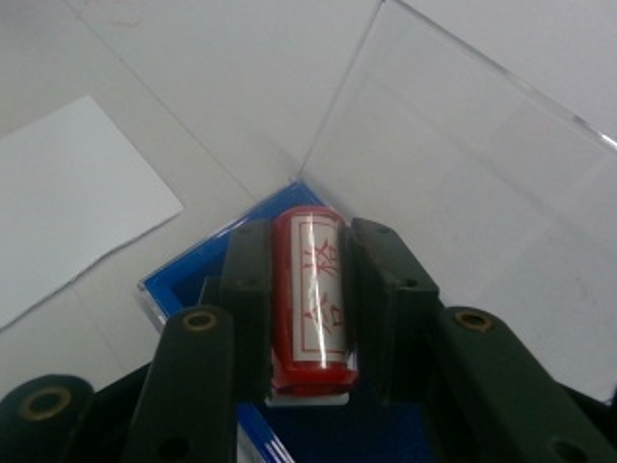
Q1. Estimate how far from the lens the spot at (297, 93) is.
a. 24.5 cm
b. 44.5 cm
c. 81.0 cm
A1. a

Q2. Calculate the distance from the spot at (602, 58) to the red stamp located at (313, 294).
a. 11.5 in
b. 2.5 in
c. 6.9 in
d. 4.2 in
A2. a

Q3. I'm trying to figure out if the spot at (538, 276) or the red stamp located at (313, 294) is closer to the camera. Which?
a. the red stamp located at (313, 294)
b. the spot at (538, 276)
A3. a

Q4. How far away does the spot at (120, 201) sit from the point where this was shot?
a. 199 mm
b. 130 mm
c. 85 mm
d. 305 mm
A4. a

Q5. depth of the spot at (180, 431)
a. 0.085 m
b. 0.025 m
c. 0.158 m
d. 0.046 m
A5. d

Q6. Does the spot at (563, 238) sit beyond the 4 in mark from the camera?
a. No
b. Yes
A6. b

